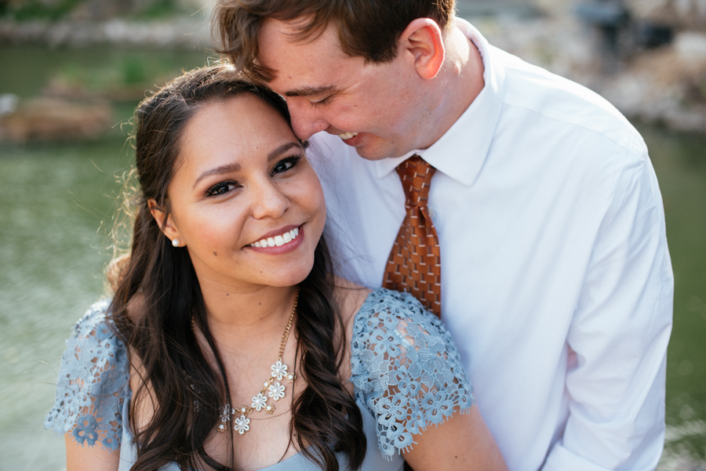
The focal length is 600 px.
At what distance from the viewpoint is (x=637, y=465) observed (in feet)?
5.16

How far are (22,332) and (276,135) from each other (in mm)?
2944

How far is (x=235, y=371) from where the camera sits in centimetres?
165

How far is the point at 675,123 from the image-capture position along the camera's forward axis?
21.4 ft

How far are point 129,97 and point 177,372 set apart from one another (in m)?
7.42

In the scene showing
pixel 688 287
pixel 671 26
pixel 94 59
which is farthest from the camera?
pixel 94 59

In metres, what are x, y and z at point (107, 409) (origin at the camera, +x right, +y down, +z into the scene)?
(-0.66, 0.47, 1.62)

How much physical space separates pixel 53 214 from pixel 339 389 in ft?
14.2

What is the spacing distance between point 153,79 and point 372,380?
8427 mm

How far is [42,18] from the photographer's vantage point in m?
14.0

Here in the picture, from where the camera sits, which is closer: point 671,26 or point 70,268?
point 70,268

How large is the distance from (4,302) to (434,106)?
3.54m

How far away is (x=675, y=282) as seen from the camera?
399 cm

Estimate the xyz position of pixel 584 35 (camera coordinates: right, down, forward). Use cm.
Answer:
(328, -284, 849)

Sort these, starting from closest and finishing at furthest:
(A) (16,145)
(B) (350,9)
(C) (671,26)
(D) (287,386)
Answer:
(B) (350,9), (D) (287,386), (A) (16,145), (C) (671,26)

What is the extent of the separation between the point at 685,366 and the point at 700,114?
4.11m

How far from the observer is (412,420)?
141cm

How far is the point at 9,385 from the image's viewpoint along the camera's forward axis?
3244 millimetres

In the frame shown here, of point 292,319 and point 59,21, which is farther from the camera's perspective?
point 59,21

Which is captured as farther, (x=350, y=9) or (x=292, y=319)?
(x=292, y=319)

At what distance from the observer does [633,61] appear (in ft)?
26.2

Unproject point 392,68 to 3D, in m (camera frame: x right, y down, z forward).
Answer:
(0.09, -0.40, 1.44)

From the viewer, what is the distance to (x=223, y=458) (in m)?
1.51
